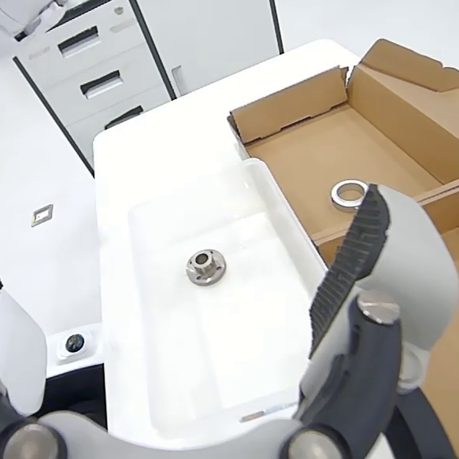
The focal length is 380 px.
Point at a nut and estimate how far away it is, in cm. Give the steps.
Location: (205, 266)
Edges: (187, 273), (224, 261)
Apparent size = √((224 - 187)² + (273 - 261)²) = 39 px
Physical size ≈ 5.3 cm
Depth = focal length × physical size / apparent size = 380 × 5.3 / 39 = 51.6 cm
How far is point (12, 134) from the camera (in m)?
2.82
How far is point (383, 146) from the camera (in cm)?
56.7
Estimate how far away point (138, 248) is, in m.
0.52
